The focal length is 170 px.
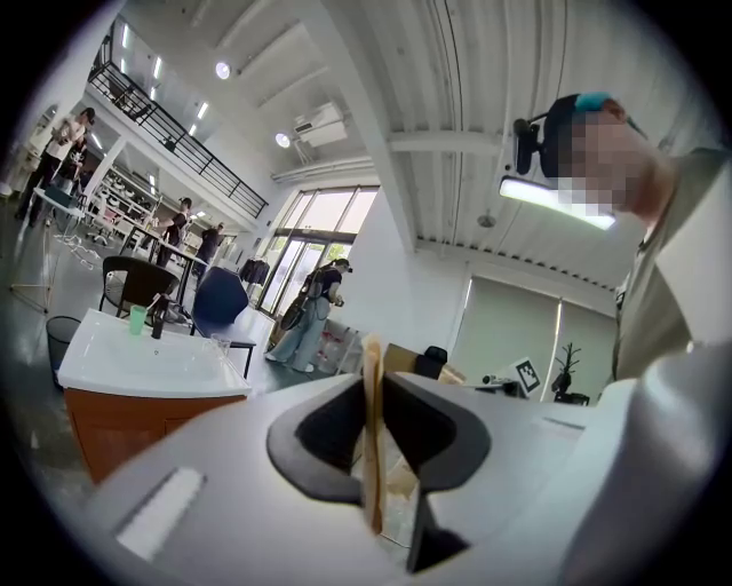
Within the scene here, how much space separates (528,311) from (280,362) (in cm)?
381.6

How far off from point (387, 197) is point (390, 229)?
1.49 meters

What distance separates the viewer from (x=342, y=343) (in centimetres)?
254.1

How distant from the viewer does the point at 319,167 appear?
4.62 metres

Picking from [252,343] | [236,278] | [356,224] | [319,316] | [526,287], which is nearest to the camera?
[252,343]

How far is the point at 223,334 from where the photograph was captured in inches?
35.86

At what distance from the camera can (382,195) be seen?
12.536 feet

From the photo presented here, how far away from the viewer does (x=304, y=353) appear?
195.5 cm

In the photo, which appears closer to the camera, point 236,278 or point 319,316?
point 236,278

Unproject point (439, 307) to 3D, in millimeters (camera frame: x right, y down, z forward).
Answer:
(1126, 261, 2642)

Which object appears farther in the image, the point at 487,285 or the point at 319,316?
the point at 487,285

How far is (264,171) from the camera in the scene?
5108mm

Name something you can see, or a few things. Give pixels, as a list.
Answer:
- thin tan toothbrush (372, 379)

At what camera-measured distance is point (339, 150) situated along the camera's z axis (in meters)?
4.56

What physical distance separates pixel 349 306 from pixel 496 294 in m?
2.58

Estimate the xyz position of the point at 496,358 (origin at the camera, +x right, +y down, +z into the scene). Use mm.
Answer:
(1953, 1041, 2192)

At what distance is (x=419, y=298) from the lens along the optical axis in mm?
2803

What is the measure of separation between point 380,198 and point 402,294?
2.46 m
